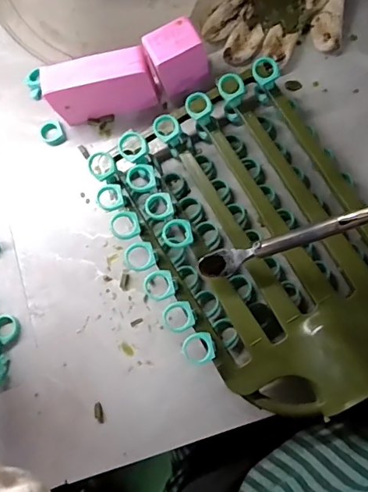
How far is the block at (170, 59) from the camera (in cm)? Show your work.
Opposite edges: (163, 25), (193, 90)
Real size ≈ 7.7 cm
Size in the image = sqrt((193 - 163)^2 + (90 - 25)^2) = 72 px
Focal length ≈ 460 px
Depth = focal length * real size / size in the image = 460 * 7.7 / 72 = 49.2 cm
